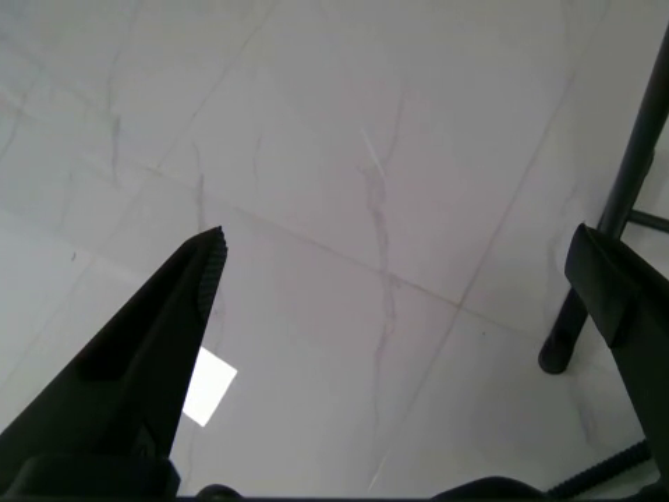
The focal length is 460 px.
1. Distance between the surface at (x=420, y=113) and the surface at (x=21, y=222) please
Approx. 95.1 cm.
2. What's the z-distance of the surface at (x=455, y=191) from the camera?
Approx. 78.8 cm.
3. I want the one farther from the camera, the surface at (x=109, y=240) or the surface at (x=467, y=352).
The surface at (x=109, y=240).
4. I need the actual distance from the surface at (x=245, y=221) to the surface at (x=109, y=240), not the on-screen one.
Approx. 32.1 cm.
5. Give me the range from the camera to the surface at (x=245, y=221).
Approx. 90.1 cm.
